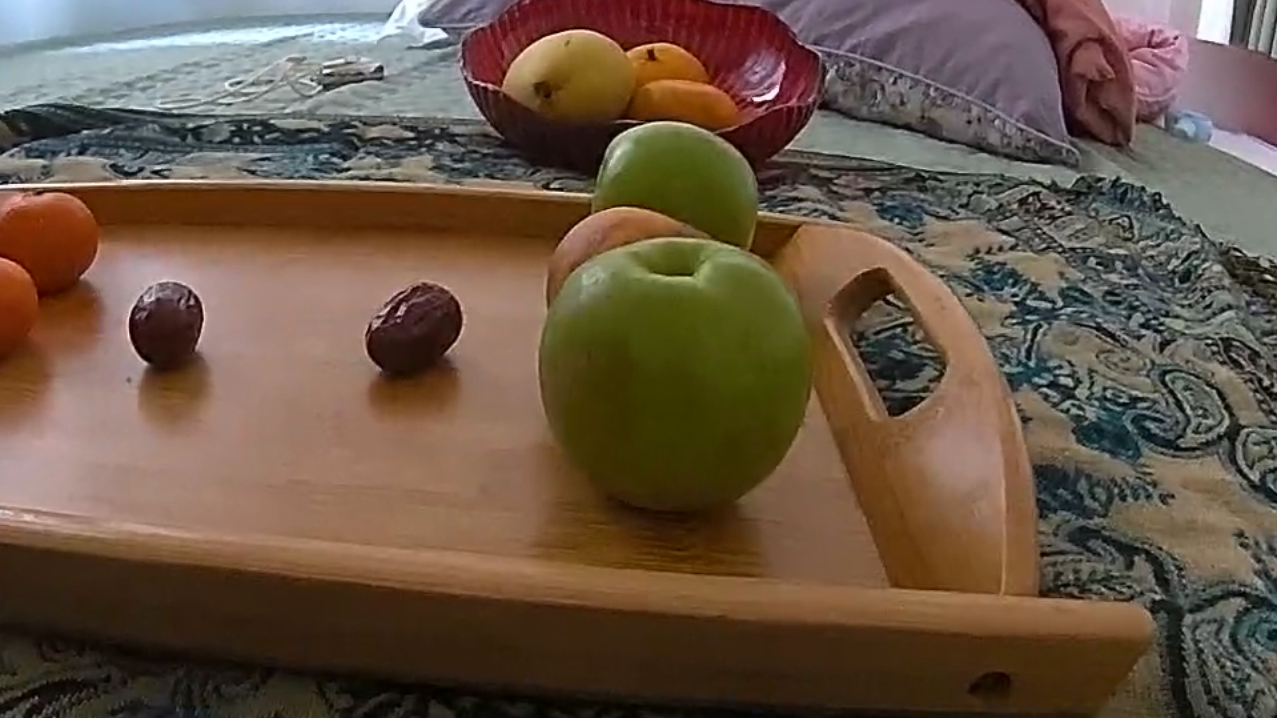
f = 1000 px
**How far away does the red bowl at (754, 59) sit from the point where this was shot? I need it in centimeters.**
Maybe 56.7 cm.

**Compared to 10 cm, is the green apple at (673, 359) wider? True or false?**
False.

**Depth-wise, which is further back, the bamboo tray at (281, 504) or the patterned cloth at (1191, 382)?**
The patterned cloth lies farther out.

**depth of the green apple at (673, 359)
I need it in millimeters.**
Maybe 181 mm.

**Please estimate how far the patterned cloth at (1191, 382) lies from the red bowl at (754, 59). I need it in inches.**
Straight line: 14.8 in.

